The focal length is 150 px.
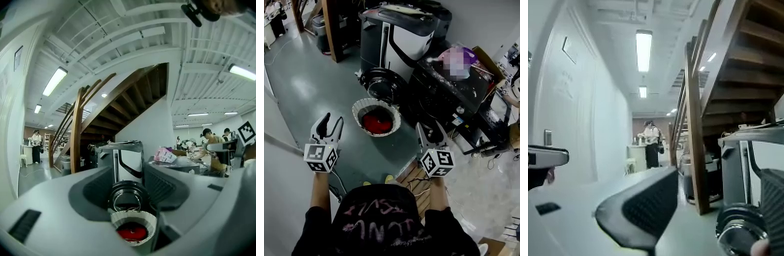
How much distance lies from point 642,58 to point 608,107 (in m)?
1.12

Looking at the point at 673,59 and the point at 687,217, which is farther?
the point at 673,59

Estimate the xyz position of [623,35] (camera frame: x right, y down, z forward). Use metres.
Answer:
(-0.630, -1.451, 2.228)

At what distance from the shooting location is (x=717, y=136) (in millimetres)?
2162

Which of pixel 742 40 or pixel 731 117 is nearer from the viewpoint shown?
pixel 742 40

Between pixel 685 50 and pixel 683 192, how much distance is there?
241.6 centimetres

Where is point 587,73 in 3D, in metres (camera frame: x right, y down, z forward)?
(-0.879, -0.627, 1.817)

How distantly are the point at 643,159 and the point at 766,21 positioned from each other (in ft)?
14.87

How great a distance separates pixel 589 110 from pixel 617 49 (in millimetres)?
1449

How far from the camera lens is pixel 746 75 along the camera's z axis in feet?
4.38

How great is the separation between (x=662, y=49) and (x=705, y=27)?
1344mm

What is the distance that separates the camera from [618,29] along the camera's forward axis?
2086mm

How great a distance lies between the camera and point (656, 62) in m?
3.08

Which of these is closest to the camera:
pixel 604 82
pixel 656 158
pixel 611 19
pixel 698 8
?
pixel 698 8

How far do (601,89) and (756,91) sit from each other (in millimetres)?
2351

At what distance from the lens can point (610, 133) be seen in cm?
299.2

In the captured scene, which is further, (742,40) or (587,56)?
(587,56)

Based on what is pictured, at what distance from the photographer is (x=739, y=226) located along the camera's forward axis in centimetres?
60.3

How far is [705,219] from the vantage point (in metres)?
1.65

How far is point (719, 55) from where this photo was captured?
1174 mm

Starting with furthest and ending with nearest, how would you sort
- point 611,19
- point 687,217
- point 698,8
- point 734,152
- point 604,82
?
point 604,82, point 687,217, point 611,19, point 698,8, point 734,152

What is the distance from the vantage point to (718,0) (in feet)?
3.24

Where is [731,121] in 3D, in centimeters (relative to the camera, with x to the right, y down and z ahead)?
(109.6, -6.8, 198.6)
